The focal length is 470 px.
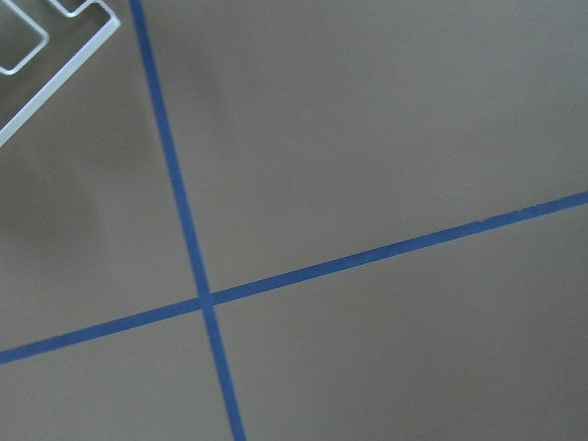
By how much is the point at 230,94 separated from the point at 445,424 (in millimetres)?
319

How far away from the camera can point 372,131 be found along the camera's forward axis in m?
0.385

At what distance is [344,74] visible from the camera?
1.271 ft

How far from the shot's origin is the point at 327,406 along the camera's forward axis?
375mm

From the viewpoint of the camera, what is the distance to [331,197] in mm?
383

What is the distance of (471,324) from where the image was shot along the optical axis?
379 millimetres

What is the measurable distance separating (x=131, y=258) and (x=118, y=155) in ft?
0.275

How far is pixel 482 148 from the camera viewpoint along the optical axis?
1.266 feet

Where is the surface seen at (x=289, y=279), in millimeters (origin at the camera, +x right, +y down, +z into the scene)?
(-3, 48, 379)

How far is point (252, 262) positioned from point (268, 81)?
0.486 feet

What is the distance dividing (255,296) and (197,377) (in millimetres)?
79

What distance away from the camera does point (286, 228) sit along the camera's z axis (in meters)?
0.381

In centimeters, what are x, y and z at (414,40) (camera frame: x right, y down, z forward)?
(9.9, -14.8, 38.9)

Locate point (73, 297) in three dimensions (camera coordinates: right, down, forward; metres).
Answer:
(-0.176, 0.062, 0.377)

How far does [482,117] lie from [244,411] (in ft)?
1.008

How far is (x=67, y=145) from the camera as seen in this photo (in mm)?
382

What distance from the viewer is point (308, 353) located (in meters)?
0.377

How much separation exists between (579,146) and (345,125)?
0.196 meters
